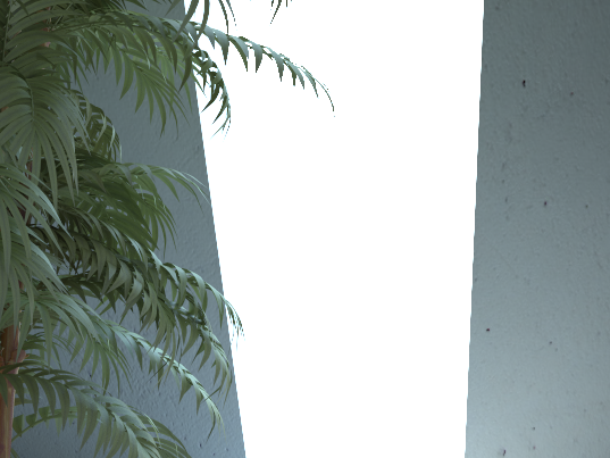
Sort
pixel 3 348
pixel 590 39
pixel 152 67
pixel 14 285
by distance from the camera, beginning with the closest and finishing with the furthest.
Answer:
1. pixel 14 285
2. pixel 3 348
3. pixel 152 67
4. pixel 590 39

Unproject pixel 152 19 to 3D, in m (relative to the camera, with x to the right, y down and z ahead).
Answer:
(-0.22, -0.30, 1.48)

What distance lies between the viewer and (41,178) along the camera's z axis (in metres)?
1.55

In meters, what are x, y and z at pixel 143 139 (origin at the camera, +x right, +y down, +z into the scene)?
(-0.40, -0.22, 2.51)

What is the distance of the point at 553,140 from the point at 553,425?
895 millimetres

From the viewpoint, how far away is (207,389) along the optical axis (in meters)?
2.93

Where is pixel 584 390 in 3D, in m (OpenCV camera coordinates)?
(0.76, 0.44, 2.72)

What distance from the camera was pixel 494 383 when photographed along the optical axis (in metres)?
2.75

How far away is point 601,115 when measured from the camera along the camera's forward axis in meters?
2.29

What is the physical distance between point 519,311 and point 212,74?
1327mm

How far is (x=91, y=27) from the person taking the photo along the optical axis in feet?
5.75

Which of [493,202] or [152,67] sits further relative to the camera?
[493,202]

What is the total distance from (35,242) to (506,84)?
1190mm

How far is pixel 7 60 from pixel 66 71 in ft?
1.43

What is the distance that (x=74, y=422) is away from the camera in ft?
10.1

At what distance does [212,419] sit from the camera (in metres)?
1.58

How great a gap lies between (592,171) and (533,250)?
257 mm

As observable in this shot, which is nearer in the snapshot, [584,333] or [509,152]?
[509,152]

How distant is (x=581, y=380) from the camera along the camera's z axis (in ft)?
8.87

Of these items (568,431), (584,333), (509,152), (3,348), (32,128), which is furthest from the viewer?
(568,431)

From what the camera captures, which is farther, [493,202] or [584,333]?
[584,333]

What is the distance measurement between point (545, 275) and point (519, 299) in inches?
3.9

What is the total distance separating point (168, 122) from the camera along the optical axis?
2475 millimetres
